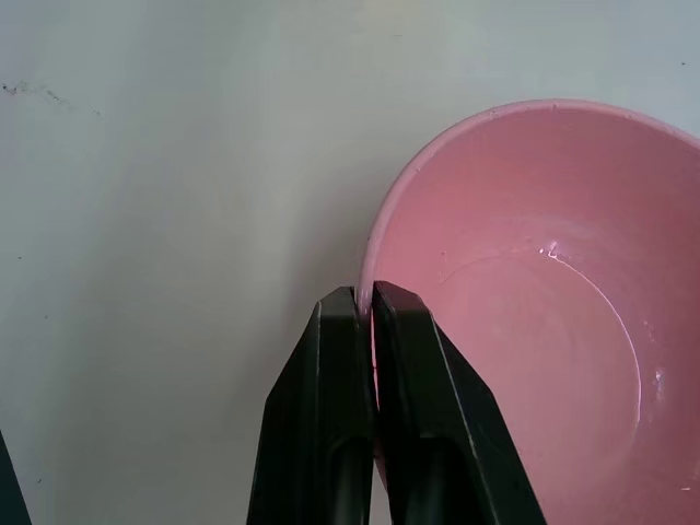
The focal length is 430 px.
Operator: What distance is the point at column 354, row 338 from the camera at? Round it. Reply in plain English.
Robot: The range from the camera to the point at column 354, row 338 is 7 cm.
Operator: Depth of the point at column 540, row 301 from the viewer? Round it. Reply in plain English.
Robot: The point at column 540, row 301 appears at a camera distance of 14 cm.
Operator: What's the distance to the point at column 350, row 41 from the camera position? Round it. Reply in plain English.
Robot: The point at column 350, row 41 is at a depth of 20 cm.
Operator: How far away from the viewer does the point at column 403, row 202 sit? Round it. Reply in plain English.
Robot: The point at column 403, row 202 sits 9 cm from the camera.
